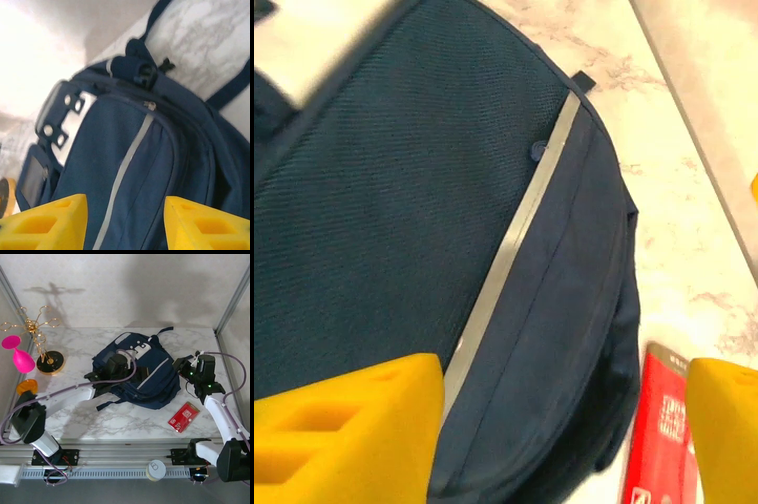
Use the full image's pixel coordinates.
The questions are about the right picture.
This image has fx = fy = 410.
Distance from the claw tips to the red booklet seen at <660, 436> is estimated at 305 mm.
